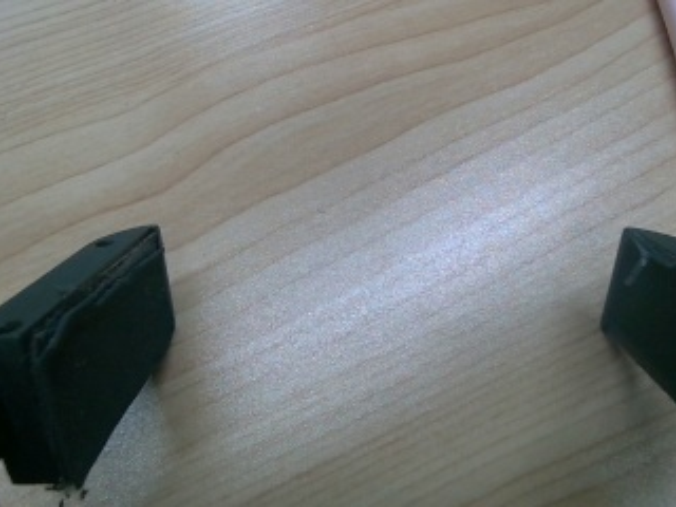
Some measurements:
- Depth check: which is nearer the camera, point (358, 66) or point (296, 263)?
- The nearer to the camera, of point (358, 66) and point (296, 263), is point (296, 263).
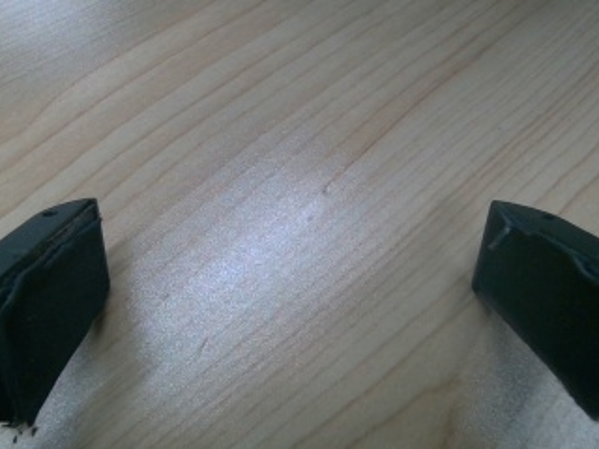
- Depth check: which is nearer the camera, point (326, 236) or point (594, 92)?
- The nearer to the camera, of point (326, 236) and point (594, 92), is point (326, 236).
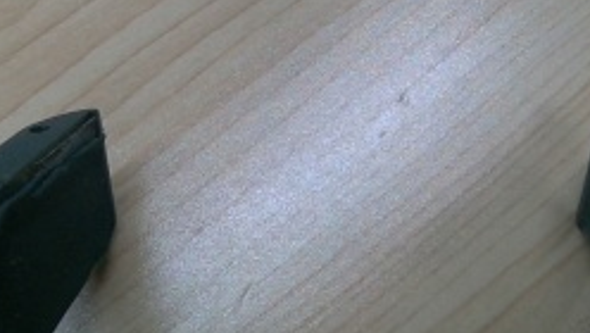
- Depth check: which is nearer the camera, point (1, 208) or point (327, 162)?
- The nearer to the camera, of point (1, 208) and point (327, 162), is point (1, 208).
